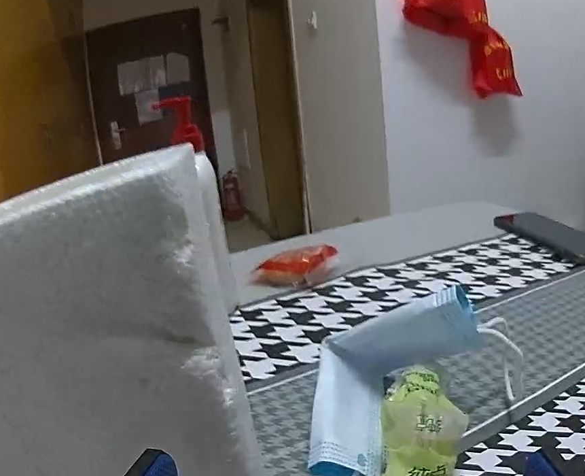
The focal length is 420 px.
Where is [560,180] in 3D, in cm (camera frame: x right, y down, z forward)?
(126.2, -34.1, 171.6)

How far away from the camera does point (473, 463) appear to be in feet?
0.570

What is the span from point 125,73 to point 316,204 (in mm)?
2431

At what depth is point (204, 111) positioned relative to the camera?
367.6 cm

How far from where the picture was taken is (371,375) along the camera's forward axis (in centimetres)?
24.0

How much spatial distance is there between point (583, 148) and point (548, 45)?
0.573m

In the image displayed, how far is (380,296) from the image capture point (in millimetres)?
367

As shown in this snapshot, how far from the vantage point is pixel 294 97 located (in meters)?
2.131

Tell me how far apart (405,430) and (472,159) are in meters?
1.552

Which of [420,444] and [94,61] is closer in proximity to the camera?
[420,444]

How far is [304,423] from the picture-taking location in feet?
0.741

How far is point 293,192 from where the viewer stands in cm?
293.8

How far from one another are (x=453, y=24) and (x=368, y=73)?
357mm

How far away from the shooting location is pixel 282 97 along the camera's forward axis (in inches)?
107.20

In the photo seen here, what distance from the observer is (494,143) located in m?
1.531

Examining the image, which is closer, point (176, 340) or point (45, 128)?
point (176, 340)

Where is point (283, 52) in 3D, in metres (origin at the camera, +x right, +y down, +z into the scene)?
(-0.092, -1.251, 2.611)

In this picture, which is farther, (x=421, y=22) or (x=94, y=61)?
(x=94, y=61)

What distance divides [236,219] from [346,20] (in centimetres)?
251.4

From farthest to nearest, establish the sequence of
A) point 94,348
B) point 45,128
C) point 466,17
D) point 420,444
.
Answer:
point 45,128 > point 466,17 > point 420,444 > point 94,348

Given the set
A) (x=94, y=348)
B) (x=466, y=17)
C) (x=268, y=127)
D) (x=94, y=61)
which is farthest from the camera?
(x=94, y=61)

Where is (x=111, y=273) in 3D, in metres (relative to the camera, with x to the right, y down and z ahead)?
(-0.047, 0.007, 0.100)

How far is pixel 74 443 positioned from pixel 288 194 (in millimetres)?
2854
